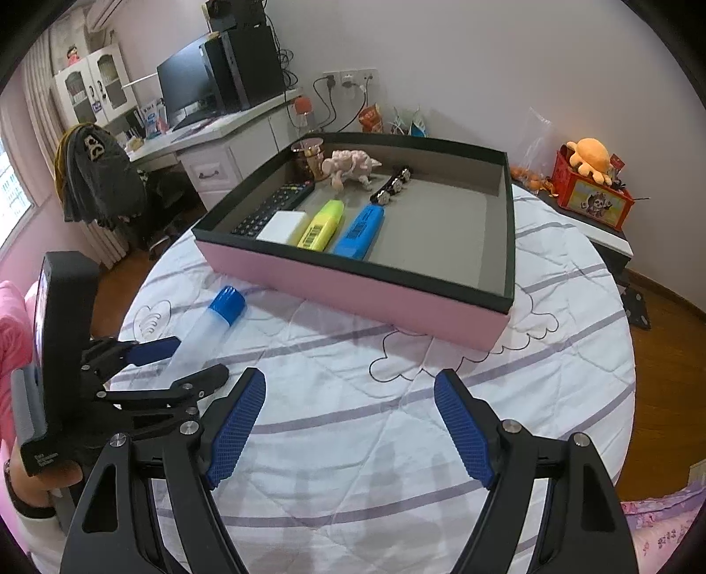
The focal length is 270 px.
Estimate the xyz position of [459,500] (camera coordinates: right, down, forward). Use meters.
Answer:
(0.066, 0.117, 0.120)

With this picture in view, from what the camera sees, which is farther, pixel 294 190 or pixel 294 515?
pixel 294 190

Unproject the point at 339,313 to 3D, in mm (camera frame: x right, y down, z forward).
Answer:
(-7, 9, 216)

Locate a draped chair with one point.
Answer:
(97, 176)

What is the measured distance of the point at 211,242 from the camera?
229 mm

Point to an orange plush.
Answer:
[590, 156]

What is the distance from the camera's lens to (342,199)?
0.307m

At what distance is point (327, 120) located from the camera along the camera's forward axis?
1050 mm

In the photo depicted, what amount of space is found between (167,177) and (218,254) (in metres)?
1.332

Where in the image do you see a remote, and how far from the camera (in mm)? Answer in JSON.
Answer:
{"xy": [274, 205], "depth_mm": 299}

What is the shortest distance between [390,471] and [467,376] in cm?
8.1

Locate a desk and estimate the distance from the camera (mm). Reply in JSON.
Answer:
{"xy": [212, 128], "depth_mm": 719}

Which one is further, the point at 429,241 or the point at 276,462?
the point at 429,241

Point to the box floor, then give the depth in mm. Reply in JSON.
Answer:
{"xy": [449, 230], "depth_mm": 253}

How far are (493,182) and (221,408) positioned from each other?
1.137 ft

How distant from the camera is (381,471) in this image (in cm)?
14.1

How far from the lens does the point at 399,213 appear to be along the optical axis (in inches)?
10.92

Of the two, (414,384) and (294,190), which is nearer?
(414,384)

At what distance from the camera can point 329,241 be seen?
0.264 meters

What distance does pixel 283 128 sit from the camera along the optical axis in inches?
38.02

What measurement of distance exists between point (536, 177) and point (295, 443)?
1.146 metres

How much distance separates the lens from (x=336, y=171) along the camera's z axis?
28.7 cm
